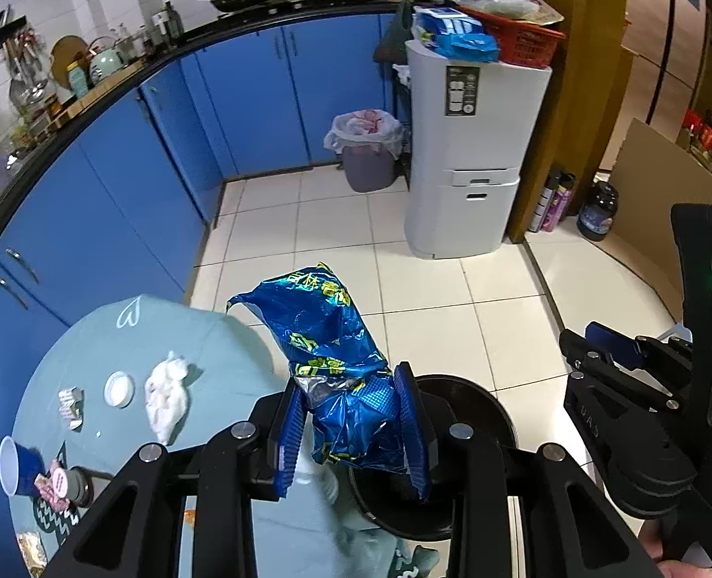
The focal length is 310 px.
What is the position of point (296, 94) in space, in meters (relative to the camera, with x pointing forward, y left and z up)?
(1.135, 0.248, 0.835)

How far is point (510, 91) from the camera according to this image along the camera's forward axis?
1.887ft

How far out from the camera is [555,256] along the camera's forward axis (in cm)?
102.0

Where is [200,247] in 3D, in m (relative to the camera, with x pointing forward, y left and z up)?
(1.201, 0.654, 0.181)

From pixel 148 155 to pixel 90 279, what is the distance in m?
0.49

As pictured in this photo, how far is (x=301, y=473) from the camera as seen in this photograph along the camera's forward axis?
0.21 m

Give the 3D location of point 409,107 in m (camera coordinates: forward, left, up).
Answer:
(1.180, -0.233, 0.785)

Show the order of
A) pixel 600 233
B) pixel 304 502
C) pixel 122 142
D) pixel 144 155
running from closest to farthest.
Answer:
pixel 304 502, pixel 122 142, pixel 144 155, pixel 600 233

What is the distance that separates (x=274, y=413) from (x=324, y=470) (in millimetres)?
184

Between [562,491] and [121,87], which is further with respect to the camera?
[121,87]

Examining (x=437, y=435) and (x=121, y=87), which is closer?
(x=437, y=435)

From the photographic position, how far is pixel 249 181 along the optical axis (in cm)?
148.7

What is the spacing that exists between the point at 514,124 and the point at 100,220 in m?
1.11

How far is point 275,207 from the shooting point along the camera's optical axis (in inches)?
52.79

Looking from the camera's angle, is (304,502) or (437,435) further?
(304,502)

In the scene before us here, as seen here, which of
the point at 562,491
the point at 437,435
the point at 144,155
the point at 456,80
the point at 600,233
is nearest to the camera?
the point at 562,491

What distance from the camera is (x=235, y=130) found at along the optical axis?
1245 mm

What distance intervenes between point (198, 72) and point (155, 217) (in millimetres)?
686

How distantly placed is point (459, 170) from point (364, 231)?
49.3cm

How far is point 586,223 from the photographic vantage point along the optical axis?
40.40 inches

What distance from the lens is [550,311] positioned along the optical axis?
0.93 metres

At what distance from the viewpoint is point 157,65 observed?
2.490 ft

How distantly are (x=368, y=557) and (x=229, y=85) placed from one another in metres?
1.50
